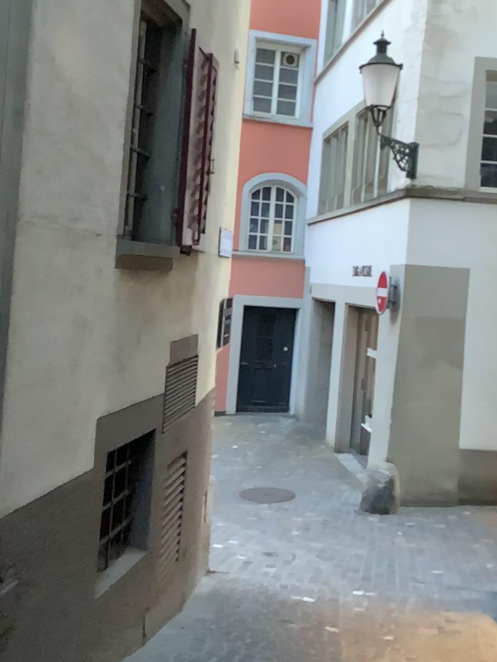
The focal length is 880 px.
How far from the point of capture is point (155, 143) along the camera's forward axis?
4714 mm

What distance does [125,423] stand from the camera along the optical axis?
4.56 metres

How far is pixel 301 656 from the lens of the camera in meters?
5.14

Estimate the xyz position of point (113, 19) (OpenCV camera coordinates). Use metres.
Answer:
(-0.59, -1.37, 3.77)

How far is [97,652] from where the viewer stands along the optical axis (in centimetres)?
436

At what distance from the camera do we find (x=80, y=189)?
3556 millimetres

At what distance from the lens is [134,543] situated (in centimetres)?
485

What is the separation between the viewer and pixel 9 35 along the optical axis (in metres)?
2.87

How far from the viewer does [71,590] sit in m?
3.67

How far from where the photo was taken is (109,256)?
4.00 meters

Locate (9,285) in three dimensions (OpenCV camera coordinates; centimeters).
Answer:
(-83, -16, 303)
